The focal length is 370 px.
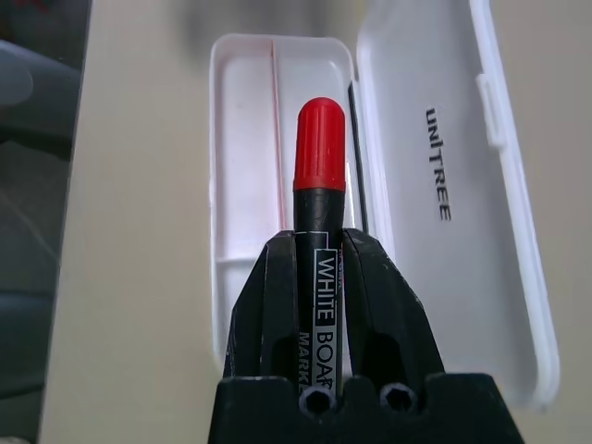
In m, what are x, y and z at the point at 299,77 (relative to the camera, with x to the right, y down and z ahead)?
(0.005, -0.090, 0.227)

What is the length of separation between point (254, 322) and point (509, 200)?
0.289 feet

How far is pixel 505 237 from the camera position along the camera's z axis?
0.117m

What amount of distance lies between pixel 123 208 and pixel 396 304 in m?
0.168

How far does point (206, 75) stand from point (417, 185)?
14.6 centimetres

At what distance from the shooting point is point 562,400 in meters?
0.196

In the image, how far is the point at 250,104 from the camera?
222mm

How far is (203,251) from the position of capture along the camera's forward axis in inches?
7.88

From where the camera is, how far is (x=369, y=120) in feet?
0.678

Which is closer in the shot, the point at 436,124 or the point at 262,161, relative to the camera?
the point at 436,124

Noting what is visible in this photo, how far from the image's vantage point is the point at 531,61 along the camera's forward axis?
0.250m

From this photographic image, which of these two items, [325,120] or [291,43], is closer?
[325,120]

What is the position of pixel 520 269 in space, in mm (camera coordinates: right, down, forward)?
(70, 15, 109)

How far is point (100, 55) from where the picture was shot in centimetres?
22.4

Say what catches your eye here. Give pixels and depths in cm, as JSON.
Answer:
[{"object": "whiteboard marker", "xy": [319, 268], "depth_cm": 12.1}]

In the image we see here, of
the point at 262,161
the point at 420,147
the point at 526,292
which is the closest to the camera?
the point at 526,292

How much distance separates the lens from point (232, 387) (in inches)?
2.41

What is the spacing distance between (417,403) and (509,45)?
277 mm
